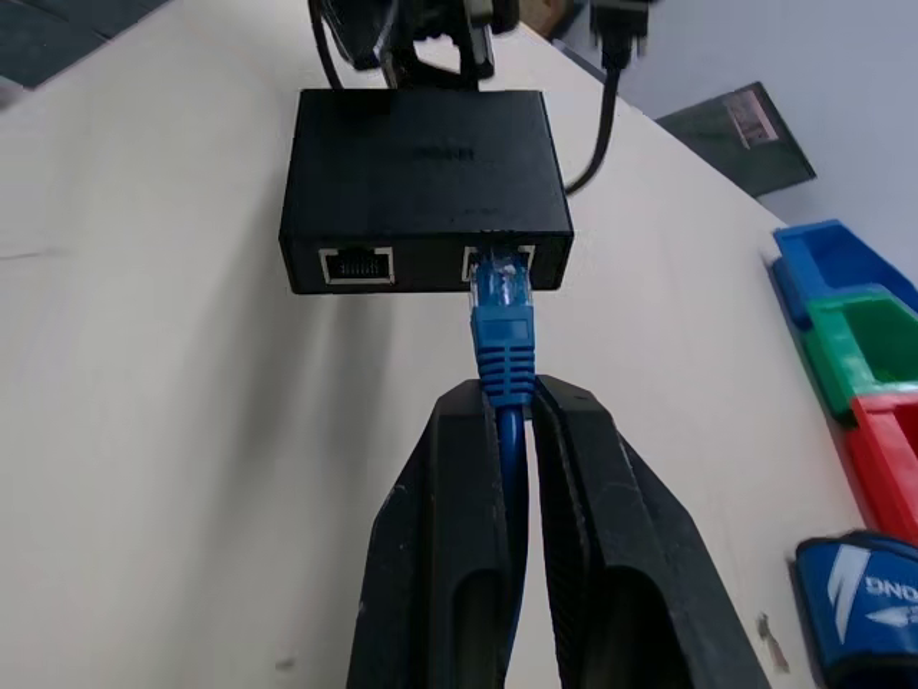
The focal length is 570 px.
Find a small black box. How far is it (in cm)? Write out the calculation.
Pixel: (426, 185)
Endpoints: (286, 191), (561, 191)
Apparent span = 561 - 286 = 275 px
Actual span ≈ 6.5 cm
Distance = focal length × actual span / apparent span = 570 × 6.5 / 275 = 13.5 cm
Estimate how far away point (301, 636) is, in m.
0.168
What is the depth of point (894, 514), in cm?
40.0
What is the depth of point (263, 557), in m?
0.174
